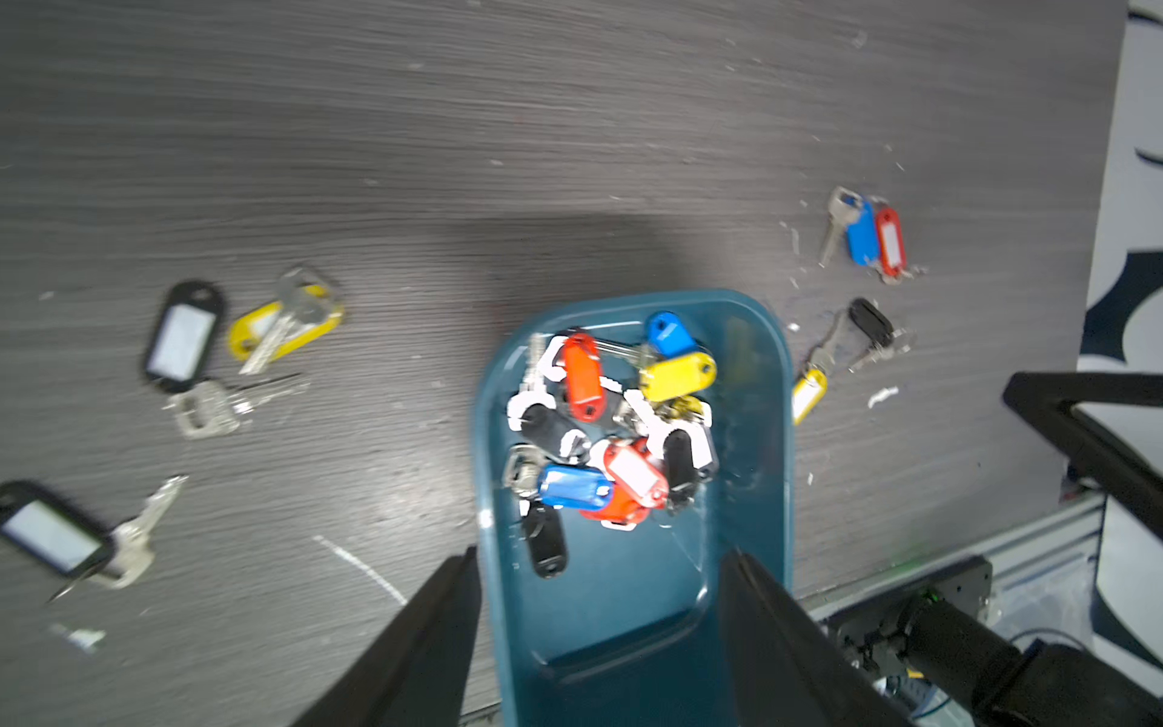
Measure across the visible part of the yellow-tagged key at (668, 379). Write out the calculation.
Actual size ~ 5.0 cm
Opposite edges: (639, 388), (715, 366)
Size in the image = sqrt((715 - 639)**2 + (388 - 366)**2) = 79 px
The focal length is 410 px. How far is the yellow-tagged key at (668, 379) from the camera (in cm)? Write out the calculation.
Depth = focal length * actual size / size in the image = 410 * 5.0 / 79 = 25.9 cm
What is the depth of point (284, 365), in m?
0.196
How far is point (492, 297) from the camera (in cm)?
22.3
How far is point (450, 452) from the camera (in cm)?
22.7
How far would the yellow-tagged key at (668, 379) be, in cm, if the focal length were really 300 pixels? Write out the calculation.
Depth = focal length * actual size / size in the image = 300 * 5.0 / 79 = 19.0 cm
